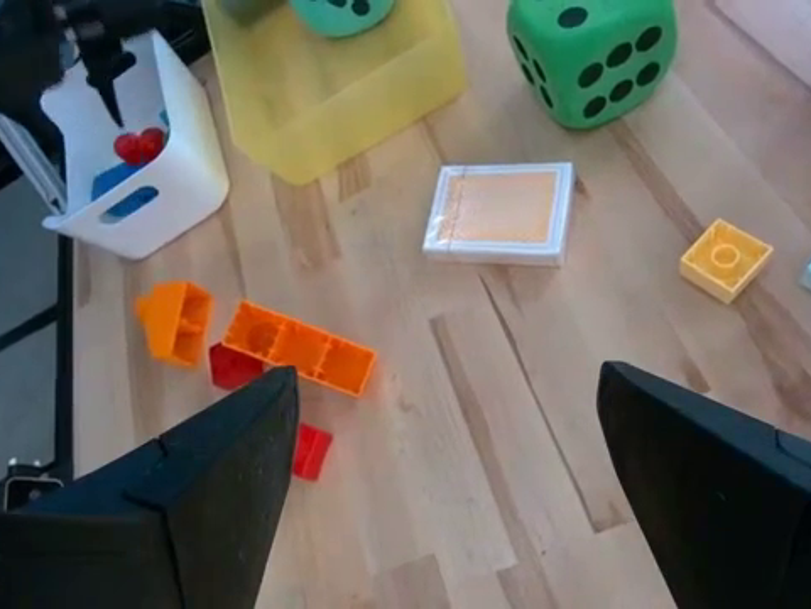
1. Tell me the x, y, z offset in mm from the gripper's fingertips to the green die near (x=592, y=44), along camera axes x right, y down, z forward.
(94, -164, 203)
